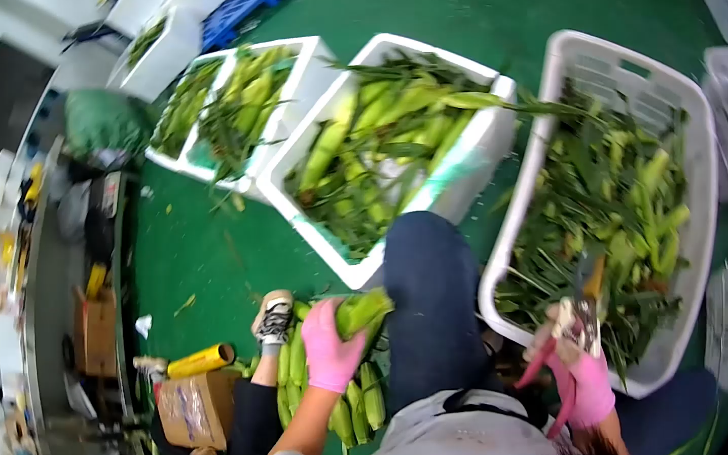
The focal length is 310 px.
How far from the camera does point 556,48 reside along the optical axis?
50.8cm

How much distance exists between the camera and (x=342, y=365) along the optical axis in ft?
1.45

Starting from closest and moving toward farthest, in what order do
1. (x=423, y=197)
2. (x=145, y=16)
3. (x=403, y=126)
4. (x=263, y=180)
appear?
(x=423, y=197) < (x=403, y=126) < (x=263, y=180) < (x=145, y=16)

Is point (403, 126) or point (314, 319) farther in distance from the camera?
point (403, 126)

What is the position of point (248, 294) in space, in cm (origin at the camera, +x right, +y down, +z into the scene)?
(-45.7, 28.0, 118.3)

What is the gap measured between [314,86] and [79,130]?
5.887 feet

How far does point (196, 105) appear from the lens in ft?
3.68

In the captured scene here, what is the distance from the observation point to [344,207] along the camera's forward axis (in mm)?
822

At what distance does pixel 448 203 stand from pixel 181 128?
1.12 meters

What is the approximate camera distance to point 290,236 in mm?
1145

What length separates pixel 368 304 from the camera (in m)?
0.43

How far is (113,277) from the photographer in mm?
1475

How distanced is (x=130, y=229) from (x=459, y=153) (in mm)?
2227

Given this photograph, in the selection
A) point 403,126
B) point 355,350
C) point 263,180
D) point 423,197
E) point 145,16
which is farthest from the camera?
point 145,16

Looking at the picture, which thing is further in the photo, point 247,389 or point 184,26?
point 184,26

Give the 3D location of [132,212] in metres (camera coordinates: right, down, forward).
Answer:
(-1.687, -0.078, 1.826)

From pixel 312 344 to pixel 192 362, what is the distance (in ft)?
3.31

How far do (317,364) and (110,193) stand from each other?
6.941 ft

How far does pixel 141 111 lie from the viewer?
1719 millimetres

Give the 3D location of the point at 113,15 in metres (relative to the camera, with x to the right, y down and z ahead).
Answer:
(-1.820, -1.591, 1.337)

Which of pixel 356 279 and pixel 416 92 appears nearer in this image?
pixel 356 279

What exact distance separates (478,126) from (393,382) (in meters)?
0.53

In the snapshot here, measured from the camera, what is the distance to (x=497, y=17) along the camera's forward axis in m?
0.96
